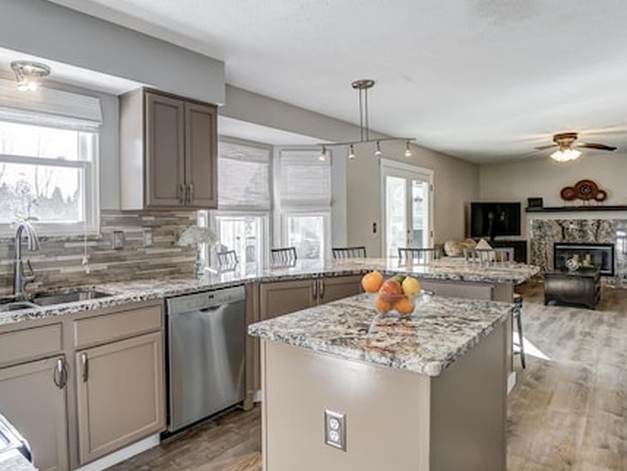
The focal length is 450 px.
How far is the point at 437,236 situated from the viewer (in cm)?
792

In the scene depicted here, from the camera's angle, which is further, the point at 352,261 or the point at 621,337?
the point at 621,337

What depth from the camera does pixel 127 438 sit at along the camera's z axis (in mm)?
2450

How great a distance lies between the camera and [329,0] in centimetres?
246

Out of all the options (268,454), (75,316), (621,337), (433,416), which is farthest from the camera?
(621,337)

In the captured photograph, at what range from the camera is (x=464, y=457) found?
5.52 ft

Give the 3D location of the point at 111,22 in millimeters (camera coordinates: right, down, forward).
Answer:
(-1192, -1254, 2594)

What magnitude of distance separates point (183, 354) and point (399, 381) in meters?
1.69

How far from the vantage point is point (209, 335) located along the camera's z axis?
2886mm

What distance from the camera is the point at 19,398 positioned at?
6.66 ft

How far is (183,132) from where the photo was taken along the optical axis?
3.12 m

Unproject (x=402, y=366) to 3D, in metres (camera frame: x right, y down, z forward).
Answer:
(0.26, 0.39, 1.37)

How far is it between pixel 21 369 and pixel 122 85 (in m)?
1.76

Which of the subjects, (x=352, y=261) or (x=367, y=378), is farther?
(x=352, y=261)

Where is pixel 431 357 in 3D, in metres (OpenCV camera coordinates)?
(0.35, 0.36, 1.37)

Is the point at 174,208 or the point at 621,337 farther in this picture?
the point at 621,337

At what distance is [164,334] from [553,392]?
2.88 m

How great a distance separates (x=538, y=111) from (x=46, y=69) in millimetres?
4832

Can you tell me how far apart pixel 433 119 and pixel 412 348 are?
4.44 meters

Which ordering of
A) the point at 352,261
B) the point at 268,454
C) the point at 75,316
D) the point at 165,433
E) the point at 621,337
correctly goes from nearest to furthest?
the point at 268,454, the point at 75,316, the point at 165,433, the point at 352,261, the point at 621,337

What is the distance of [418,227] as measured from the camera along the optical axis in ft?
24.0

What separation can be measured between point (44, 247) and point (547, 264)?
9.25 m

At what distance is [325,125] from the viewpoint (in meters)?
5.07
